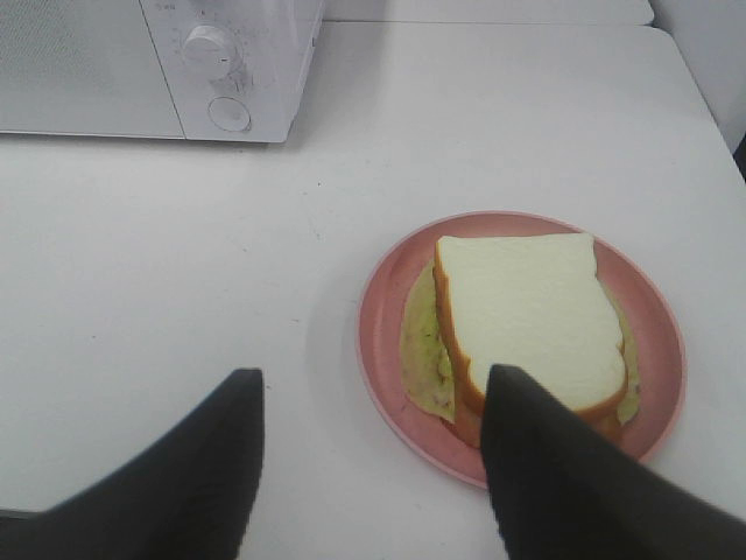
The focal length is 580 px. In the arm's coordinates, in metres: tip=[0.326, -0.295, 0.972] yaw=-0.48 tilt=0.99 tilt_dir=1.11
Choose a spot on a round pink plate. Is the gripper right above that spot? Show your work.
Round pink plate: at (385, 305)
Spot straight below the gripper: below the image
Offset right in the image ≈ 0.009 m
Offset up in the image ≈ 0.169 m
Image right, in the arm's axes = (cos(yaw), sin(yaw)) = (cos(-0.48), sin(-0.48)) = (0.887, -0.462)
Image up, in the arm's axes = (-sin(yaw), cos(yaw)) = (0.462, 0.887)
Move = offset right × image right + offset up × image up = 0.009 × (0.887, -0.462) + 0.169 × (0.462, 0.887) = (0.086, 0.146) m
Goal = tip + move = (0.326, -0.295) + (0.086, 0.146) = (0.412, -0.149) m
Length of the move = √(0.086² + 0.146²) = 0.169 m
Lined up (within 0.02 m)? 0.169 ≥ 0.02, so no
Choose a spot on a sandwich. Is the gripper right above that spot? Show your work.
Sandwich: at (530, 321)
Spot straight below the gripper: below the image
Offset right in the image ≈ 0.096 m
Offset up in the image ≈ 0.129 m
Image right, in the arm's axes = (cos(yaw), sin(yaw)) = (cos(-0.48), sin(-0.48)) = (0.887, -0.462)
Image up, in the arm's axes = (-sin(yaw), cos(yaw)) = (0.462, 0.887)
Move = offset right × image right + offset up × image up = 0.096 × (0.887, -0.462) + 0.129 × (0.462, 0.887) = (0.145, 0.070) m
Goal = tip + move = (0.326, -0.295) + (0.145, 0.070) = (0.471, -0.225) m
Length of the move = √(0.145² + 0.070²) = 0.161 m
Lined up (within 0.02 m)? 0.161 ≥ 0.02, so no
